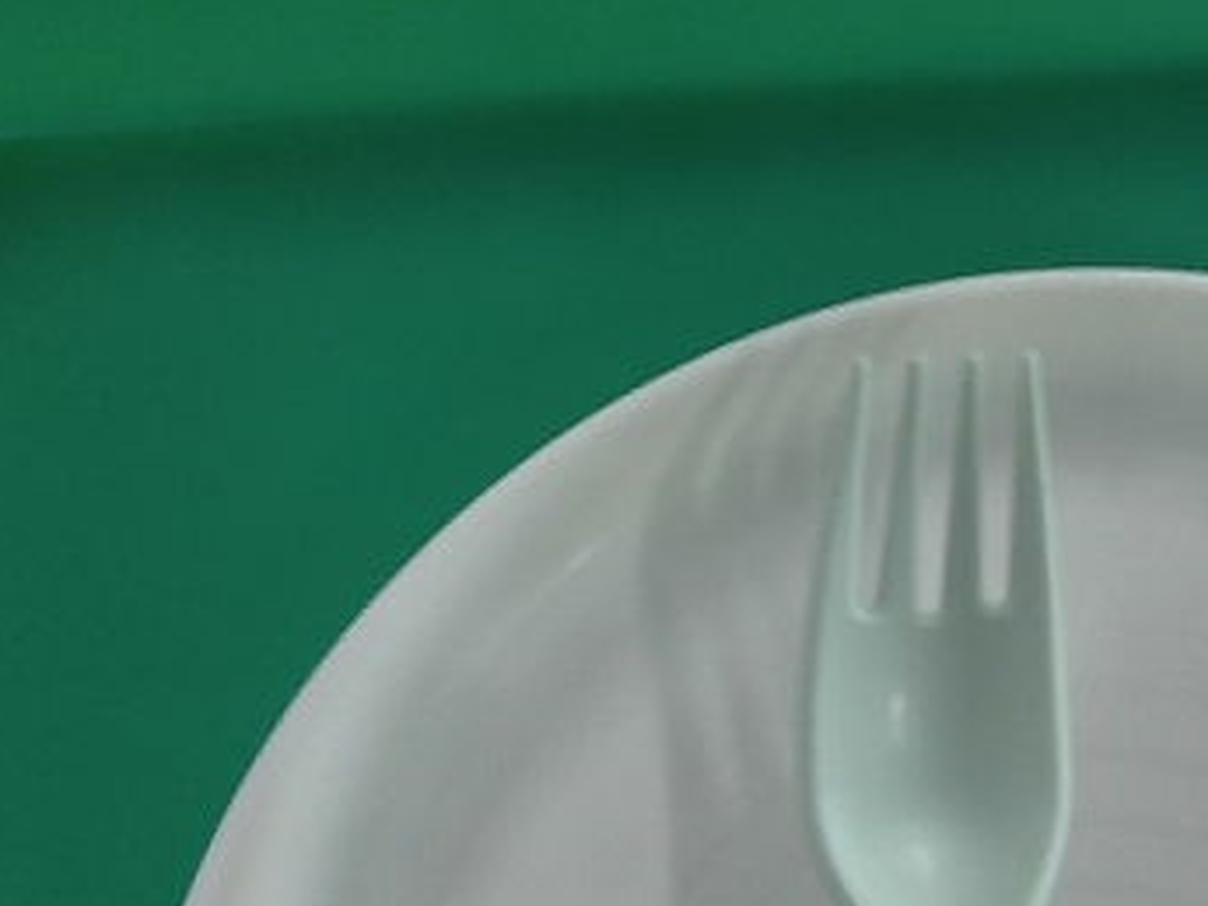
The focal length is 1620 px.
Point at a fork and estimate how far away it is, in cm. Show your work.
Position in the image: (933, 701)
Endpoints: (810, 816), (1066, 816)
Apparent size = 1066 - 810 = 256 px
Real size ≈ 2.6 cm
Depth = focal length * real size / apparent size = 1620 * 2.6 / 256 = 16.5 cm
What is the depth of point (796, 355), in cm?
16.4
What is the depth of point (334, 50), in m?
0.172
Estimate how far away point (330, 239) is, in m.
0.182
